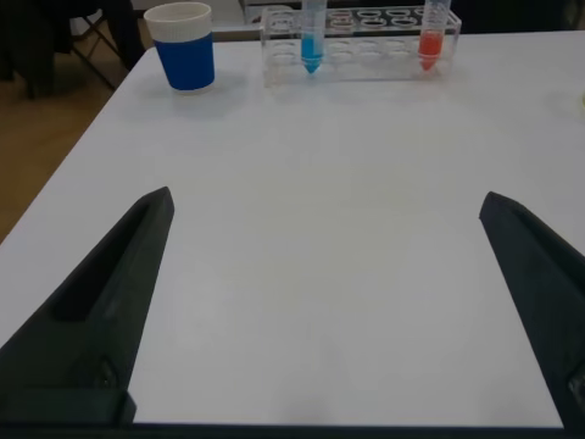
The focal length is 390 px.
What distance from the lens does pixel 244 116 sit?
453mm

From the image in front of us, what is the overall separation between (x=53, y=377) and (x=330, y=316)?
203 mm

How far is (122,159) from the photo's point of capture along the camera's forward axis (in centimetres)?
40.0

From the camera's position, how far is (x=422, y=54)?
0.492m

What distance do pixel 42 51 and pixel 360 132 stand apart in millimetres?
2150

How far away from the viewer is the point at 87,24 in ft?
9.786

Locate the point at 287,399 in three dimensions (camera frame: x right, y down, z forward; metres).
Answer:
(-0.003, 0.101, 0.221)

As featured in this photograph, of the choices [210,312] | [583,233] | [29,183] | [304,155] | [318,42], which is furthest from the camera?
[29,183]

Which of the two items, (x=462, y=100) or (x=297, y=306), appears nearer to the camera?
(x=297, y=306)

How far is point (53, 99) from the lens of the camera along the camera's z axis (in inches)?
83.52

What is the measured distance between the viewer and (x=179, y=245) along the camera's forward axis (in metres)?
0.310

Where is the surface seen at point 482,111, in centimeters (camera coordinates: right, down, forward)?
(21.6, -12.3, 44.4)

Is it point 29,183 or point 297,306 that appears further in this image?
point 29,183

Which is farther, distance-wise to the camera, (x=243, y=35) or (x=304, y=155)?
(x=243, y=35)

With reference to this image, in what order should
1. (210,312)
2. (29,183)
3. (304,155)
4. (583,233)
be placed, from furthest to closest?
(29,183) → (304,155) → (583,233) → (210,312)

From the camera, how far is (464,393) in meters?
0.220

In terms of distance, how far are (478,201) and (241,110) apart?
10.98 inches

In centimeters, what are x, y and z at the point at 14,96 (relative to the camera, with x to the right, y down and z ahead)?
(-154.6, -68.1, 216.4)

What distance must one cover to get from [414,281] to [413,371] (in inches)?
2.64

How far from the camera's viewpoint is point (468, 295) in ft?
0.876

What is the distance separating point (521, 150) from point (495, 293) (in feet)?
0.625

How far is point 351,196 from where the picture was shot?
0.345m

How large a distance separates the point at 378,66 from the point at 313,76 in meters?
0.083
